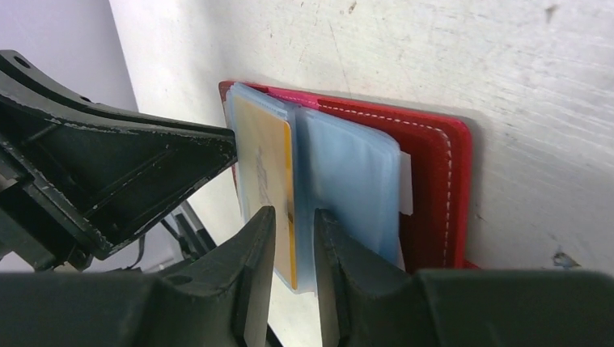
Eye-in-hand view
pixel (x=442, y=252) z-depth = 102 mm
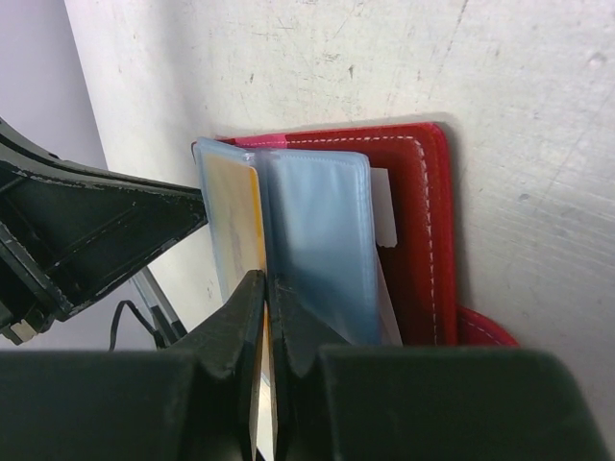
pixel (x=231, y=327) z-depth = 90 mm
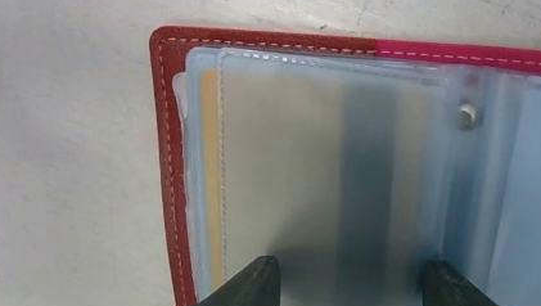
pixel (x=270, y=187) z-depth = 149 mm
